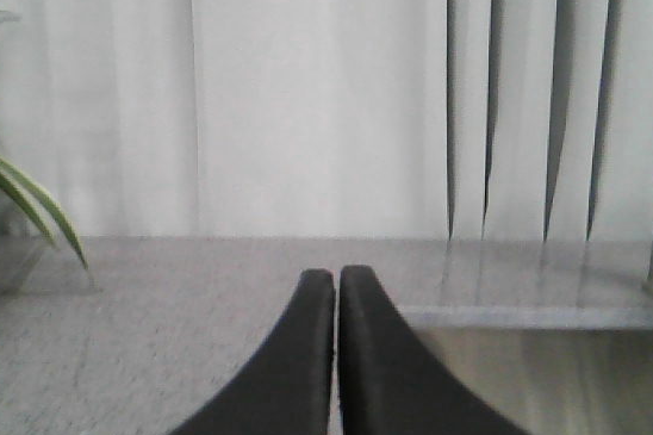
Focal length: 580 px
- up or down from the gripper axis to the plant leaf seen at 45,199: down
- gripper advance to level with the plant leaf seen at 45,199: 31.9 cm
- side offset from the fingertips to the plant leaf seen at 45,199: 21.9 cm left
